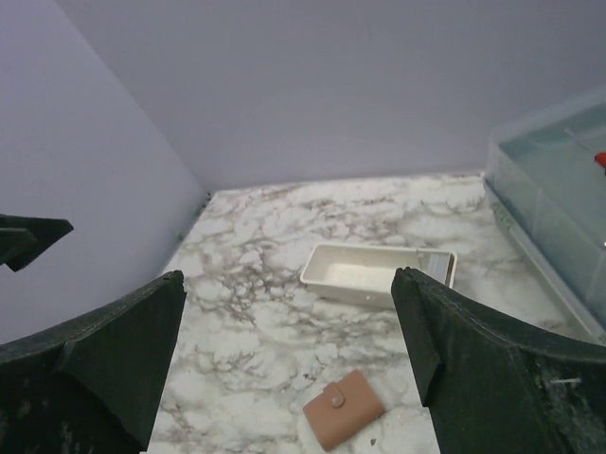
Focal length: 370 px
Q: will need to grip the tan card holder at pixel <347, 404>, how wide is it
A: 4.1 inches, roughly.
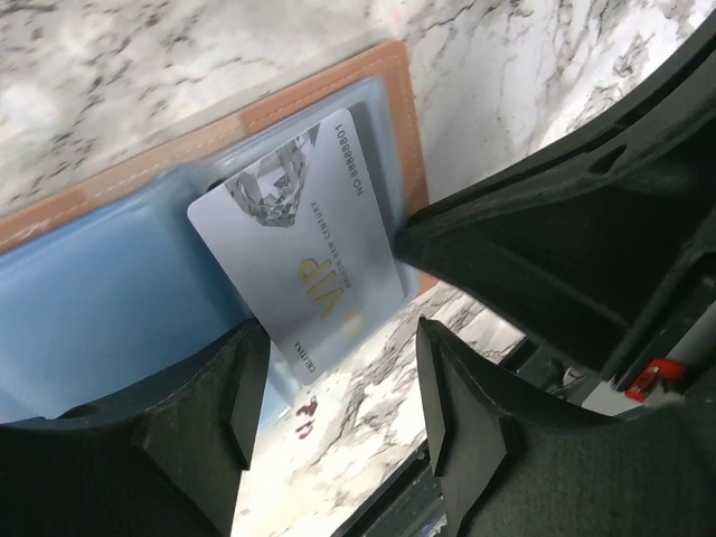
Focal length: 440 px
Q: will need to grip the thin credit card at pixel <294, 229>, how wide is it
A: 2.1 inches, roughly.
